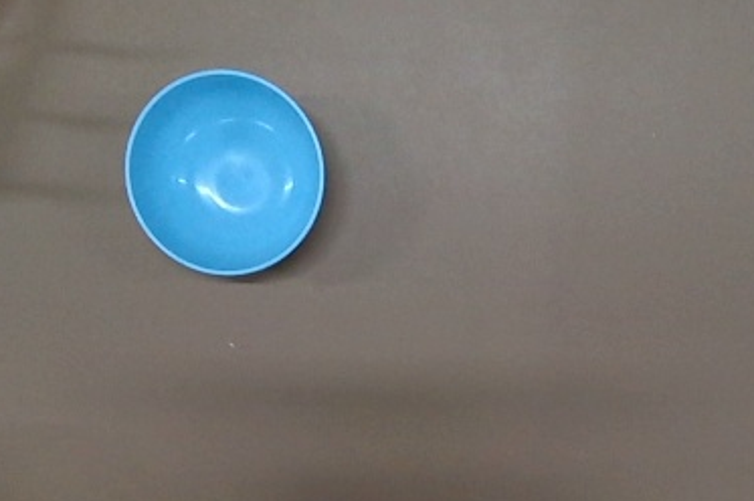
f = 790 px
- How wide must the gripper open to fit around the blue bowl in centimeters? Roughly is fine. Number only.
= 13
